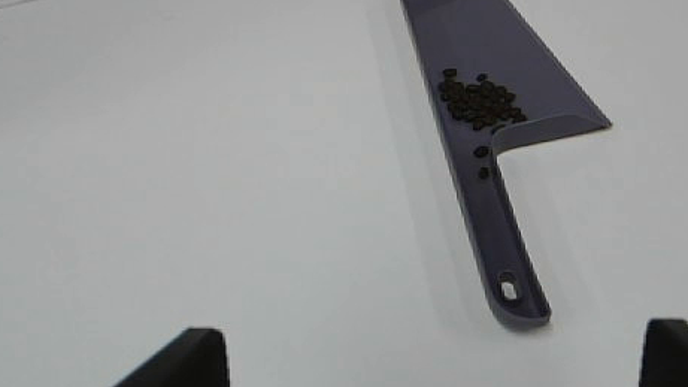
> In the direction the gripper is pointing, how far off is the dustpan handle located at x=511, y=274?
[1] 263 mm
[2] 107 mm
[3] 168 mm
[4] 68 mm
[1]
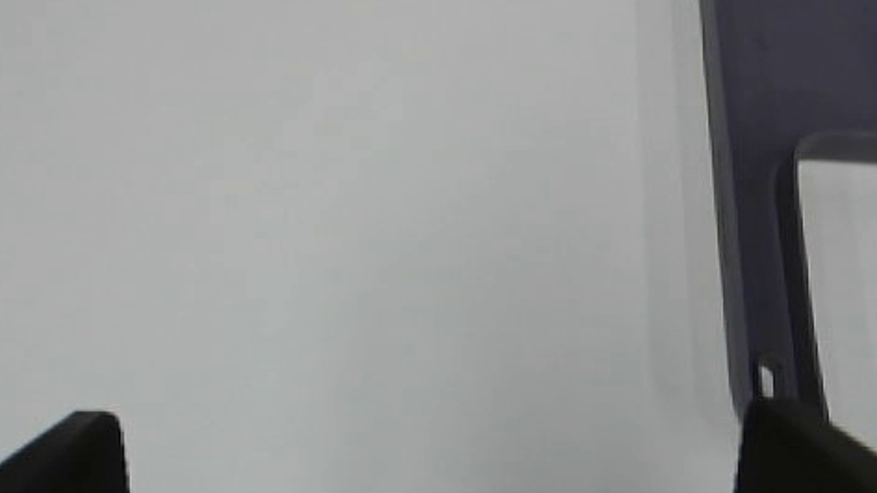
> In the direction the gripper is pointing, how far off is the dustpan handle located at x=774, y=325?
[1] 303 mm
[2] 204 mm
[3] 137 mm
[2]
